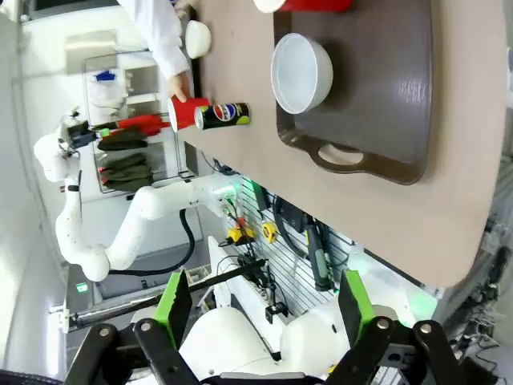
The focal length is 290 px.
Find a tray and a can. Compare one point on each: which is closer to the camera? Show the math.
Tray: pixel (374, 112), depth ≈ 33.4 cm
Can: pixel (234, 114), depth ≈ 60.9 cm
Comparison: 33.4 < 60.9
Closer: tray
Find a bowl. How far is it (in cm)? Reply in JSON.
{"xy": [301, 67], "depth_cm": 40.4}
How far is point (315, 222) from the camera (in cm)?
72.4
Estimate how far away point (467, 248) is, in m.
0.255
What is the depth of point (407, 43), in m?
0.261
